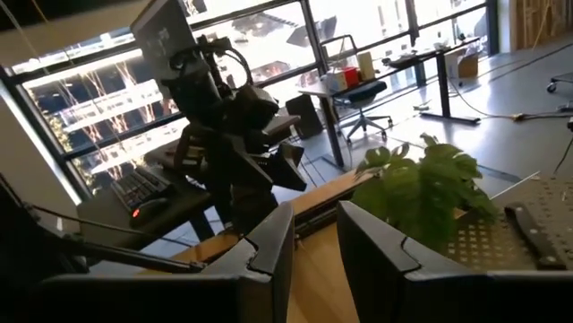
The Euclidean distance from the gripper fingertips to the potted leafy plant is 273 millimetres.
